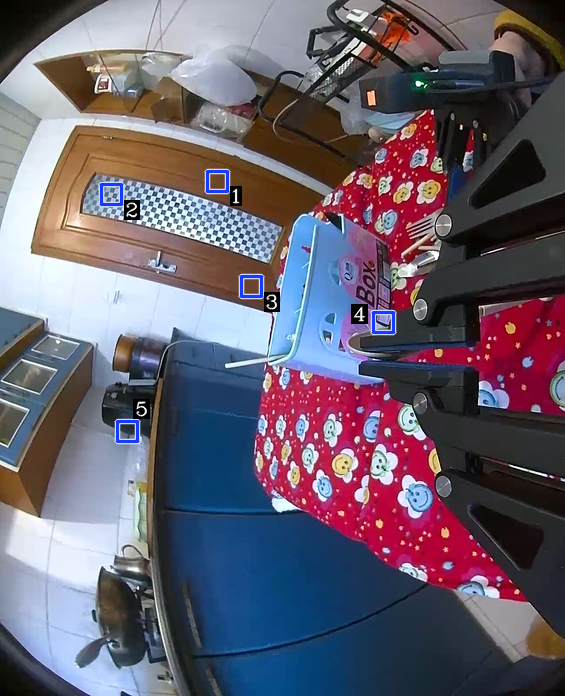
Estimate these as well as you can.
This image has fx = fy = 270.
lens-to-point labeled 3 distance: 162 centimetres.
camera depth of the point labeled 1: 129 centimetres.
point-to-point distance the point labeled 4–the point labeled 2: 168 centimetres.
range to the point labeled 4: 28 centimetres.
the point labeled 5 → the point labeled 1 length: 145 centimetres.
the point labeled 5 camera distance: 109 centimetres.
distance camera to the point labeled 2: 108 centimetres.
